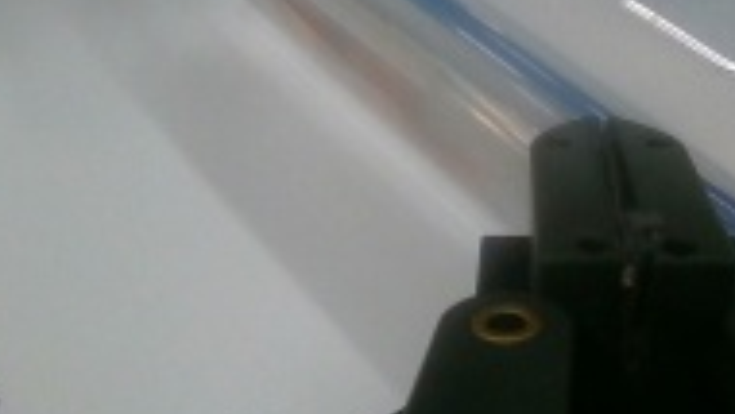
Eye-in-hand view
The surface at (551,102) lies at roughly 10.2 cm from the camera.
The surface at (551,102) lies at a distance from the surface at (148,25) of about 16.7 cm.
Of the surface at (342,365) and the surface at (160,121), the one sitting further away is the surface at (160,121).
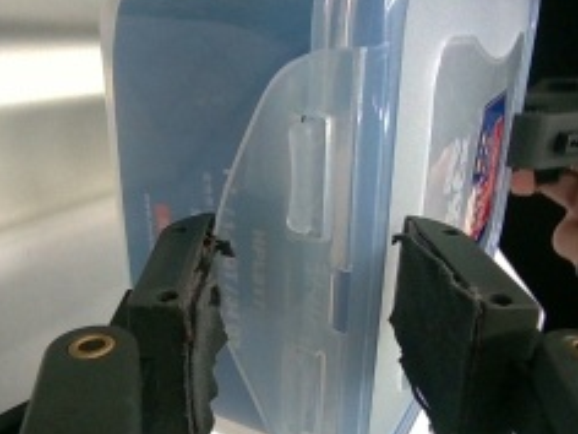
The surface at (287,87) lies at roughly 9.7 cm from the camera.
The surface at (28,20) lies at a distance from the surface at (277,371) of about 20.5 cm.
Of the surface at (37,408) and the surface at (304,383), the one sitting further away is the surface at (304,383).
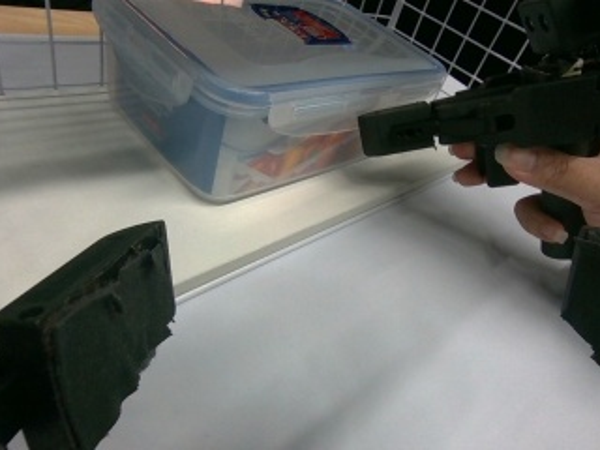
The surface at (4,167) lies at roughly 19.4 cm from the camera.
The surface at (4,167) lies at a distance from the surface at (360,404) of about 19.1 cm.
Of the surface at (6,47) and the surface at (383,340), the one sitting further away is the surface at (6,47).
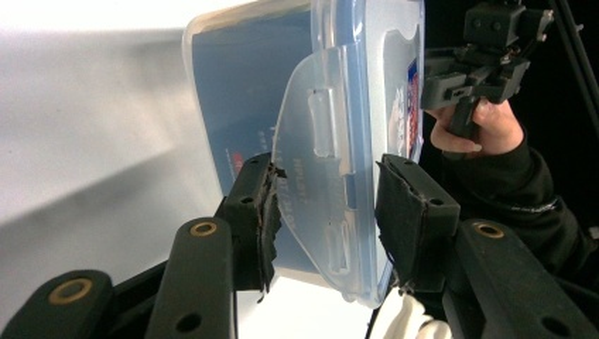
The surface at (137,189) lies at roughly 12.3 cm from the camera.
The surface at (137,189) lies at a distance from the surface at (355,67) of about 9.7 cm.
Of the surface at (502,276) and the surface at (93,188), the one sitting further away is the surface at (93,188).
